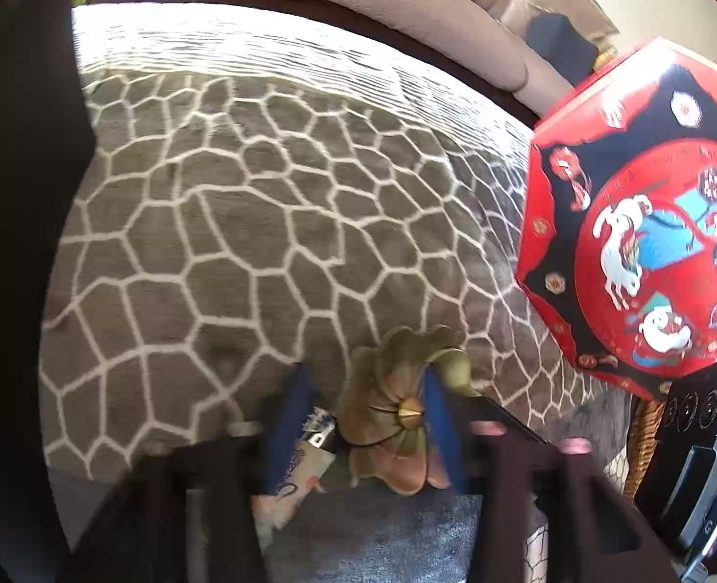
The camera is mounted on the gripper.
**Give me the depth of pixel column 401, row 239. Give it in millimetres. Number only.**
164

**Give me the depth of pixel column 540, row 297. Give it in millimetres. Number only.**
190

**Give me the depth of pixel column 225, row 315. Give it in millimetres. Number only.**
116

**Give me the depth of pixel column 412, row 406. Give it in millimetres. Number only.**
137

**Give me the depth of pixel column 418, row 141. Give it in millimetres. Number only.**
197

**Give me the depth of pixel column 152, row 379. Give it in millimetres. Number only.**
96

